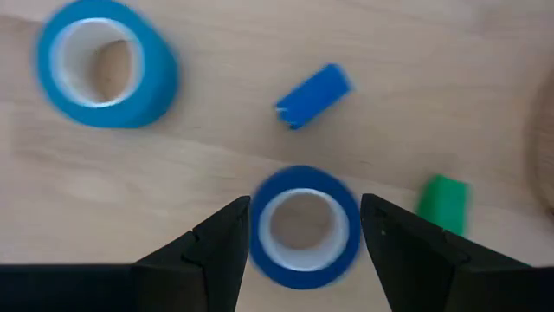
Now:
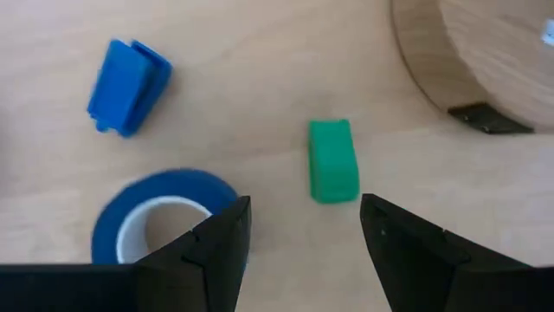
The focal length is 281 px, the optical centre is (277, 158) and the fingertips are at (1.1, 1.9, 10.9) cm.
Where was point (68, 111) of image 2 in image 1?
[255, 96]
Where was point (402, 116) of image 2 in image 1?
[510, 200]
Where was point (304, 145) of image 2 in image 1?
[419, 189]
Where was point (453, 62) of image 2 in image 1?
out of view
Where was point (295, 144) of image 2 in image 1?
[413, 185]
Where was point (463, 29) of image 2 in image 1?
out of view
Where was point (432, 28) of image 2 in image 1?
out of view
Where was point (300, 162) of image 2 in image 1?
[412, 201]
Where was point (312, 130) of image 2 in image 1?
[437, 182]
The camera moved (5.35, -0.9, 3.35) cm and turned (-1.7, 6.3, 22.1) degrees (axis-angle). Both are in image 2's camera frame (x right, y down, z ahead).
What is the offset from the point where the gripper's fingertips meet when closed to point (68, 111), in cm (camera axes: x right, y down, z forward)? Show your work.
Match in image 1: (255, 96)
Lens distortion: small
Corrected for the turn = (255, 96) rotated by (1.7, -6.3, -22.1) degrees = (200, 105)
Shift in x = 200 − 68 = 132 px
Pixels from centre = 200 − 277 = -77 px
Depth = (focal length × move right − pixels from centre × move ahead) ÷ shift = (281 × 5.35 − (-77) × 3.35) ÷ 132 = (1503.35 − (-257.95)) ÷ 132 = 1761.3 ÷ 132 = 13.3 cm
Right of the camera = (x − centre x) × depth ÷ focal length = (68 − 277) × 13.3 ÷ 281 = -9.9 cm
Down from the camera = (y − centre y) × depth ÷ focal length = (111 − 158) × 13.3 ÷ 281 = -2.2 cm
From the fingertips = (right, down, depth) − fingertips = (-9.9, -2.2, 13.3) − (1.1, 1.9, 10.9) = (-11.0, -4.1, 2.4) cm
Between the fingers? no
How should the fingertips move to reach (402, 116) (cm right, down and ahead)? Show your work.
Match in image 1: (510, 200)
Lens distortion: small
Corrected for the turn = (510, 200) rotated by (1.7, -6.3, -22.1) degrees = (460, 111)
Shift in x = 460 − 402 = 58 px
Pixels from centre = 460 − 277 = 183 px
Depth = (focal length × move right − pixels from centre × move ahead) ÷ shift = (281 × 5.35 − 183 × 3.35) ÷ 58 = (1503.35 − 613.05) ÷ 58 = 890.3 ÷ 58 = 15.3 cm
Right of the camera = (x − centre x) × depth ÷ focal length = (402 − 277) × 15.3 ÷ 281 = 6.8 cm
Down from the camera = (y − centre y) × depth ÷ focal length = (116 − 158) × 15.3 ÷ 281 = -2.3 cm
From the fingertips = (right, down, depth) − fingertips = (6.8, -2.3, 15.3) − (1.1, 1.9, 10.9) = (5.7, -4.2, 4.4) cm
Between the fingers? no
